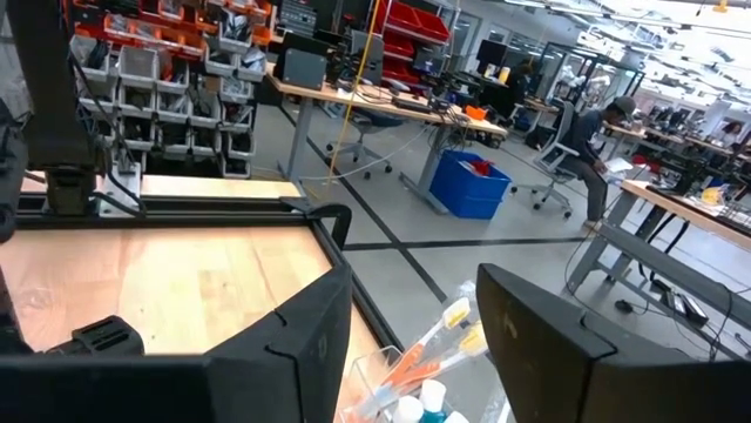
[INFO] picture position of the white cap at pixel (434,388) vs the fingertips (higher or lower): Lower
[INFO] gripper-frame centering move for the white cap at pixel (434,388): Right 0.043 m / down 0.224 m
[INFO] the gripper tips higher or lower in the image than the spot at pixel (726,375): Higher
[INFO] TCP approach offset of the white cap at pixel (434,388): 0.180 m
